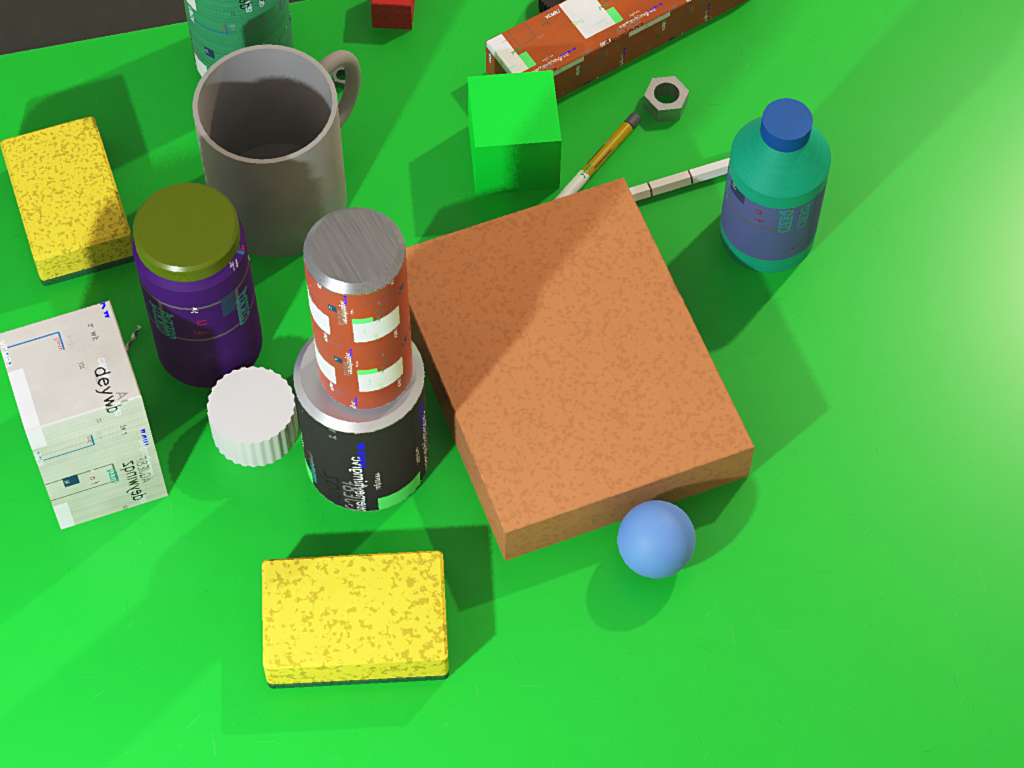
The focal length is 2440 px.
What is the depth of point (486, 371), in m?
1.46
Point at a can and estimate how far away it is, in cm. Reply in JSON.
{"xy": [359, 307], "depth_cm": 126.4}
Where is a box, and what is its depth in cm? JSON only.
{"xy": [83, 414], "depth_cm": 134.7}
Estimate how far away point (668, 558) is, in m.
1.41
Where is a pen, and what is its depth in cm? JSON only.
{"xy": [601, 155], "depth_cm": 157.2}
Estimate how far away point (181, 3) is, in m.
2.04
